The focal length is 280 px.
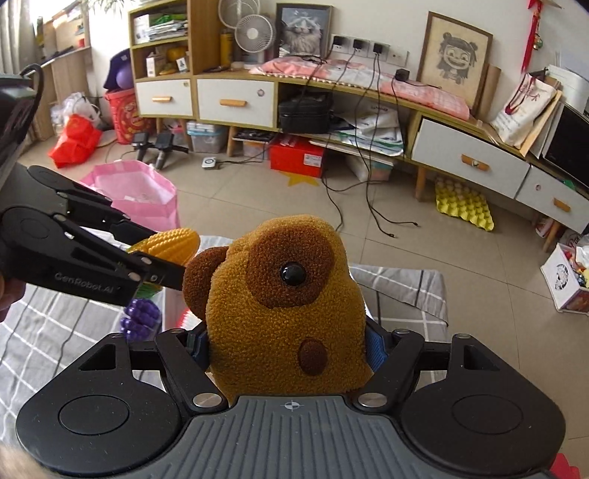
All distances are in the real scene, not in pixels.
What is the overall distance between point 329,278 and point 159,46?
56.53 inches

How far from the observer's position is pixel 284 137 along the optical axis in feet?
3.727

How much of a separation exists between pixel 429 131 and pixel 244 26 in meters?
0.847

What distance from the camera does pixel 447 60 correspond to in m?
0.829

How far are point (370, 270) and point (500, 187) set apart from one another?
0.821m

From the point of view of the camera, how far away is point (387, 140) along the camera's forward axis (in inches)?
36.27

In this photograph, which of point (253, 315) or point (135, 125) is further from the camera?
point (135, 125)

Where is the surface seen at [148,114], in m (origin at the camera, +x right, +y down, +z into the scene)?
(-0.717, -0.625, 1.155)

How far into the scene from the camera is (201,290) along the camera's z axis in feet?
0.398

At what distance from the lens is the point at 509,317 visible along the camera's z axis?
69.0 centimetres

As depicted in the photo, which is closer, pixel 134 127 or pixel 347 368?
pixel 347 368

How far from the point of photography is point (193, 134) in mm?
1176

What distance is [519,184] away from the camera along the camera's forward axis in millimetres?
784

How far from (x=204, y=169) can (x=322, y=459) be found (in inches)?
47.90

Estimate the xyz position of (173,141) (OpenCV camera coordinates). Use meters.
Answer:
(-0.593, -0.488, 1.231)

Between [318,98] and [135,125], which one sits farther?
[135,125]

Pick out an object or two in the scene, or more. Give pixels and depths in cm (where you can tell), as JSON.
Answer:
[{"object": "plush", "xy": [285, 290], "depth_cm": 10.7}, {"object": "corn", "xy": [168, 241]}]

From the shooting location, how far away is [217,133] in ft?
3.807
